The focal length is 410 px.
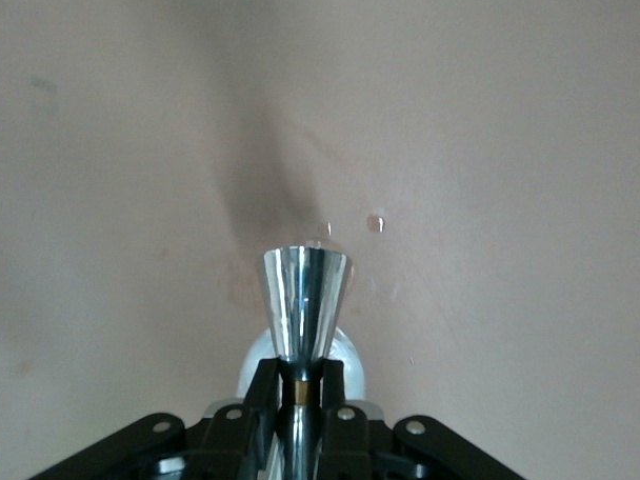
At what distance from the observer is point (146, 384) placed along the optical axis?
44.8 centimetres

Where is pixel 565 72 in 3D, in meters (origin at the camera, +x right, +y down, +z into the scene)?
(0.180, -0.123, 0.296)

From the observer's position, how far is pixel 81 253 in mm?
386

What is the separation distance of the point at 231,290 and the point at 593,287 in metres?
0.335

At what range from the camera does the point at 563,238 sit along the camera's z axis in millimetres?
347

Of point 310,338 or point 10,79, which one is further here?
point 10,79

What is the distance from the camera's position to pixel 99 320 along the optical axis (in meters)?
0.416

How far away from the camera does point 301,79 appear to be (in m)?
0.311

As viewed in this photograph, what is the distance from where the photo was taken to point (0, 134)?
344 millimetres

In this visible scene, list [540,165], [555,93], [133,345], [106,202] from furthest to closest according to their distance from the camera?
[133,345]
[106,202]
[540,165]
[555,93]

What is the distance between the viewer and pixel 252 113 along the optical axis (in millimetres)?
324

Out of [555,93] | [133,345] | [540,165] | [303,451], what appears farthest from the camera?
[133,345]

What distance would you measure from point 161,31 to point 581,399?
519 millimetres

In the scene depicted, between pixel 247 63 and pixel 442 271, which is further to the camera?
pixel 442 271

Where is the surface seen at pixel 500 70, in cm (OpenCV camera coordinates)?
(13.3, -12.5, 29.8)

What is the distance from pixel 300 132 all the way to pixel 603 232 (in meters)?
0.270

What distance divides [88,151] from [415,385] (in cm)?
38.1

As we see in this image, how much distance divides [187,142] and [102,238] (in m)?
0.128

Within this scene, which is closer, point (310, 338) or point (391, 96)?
point (310, 338)

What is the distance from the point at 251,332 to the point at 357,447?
32.5 cm

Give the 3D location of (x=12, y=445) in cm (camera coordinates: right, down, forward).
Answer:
(-38.1, 25.4, 50.3)

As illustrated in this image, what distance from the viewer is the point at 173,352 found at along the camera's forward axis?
1.400 feet

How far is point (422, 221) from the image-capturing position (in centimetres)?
35.0
